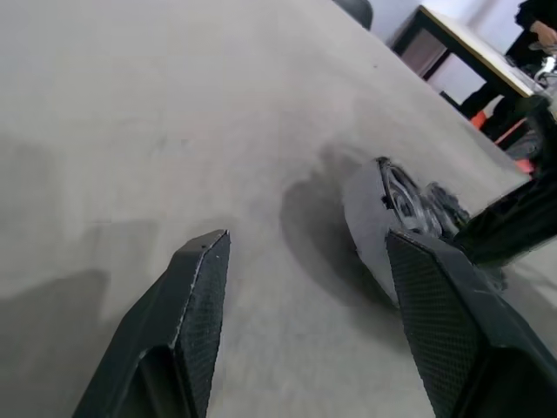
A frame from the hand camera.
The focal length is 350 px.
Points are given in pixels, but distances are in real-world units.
distance from the spot at pixel (332,397) to the spot at pixel (157,146)	13.0 centimetres
distance from camera to the spot at pixel (167,183)	14.9 centimetres
depth of the spot at pixel (268,323)	12.9 centimetres
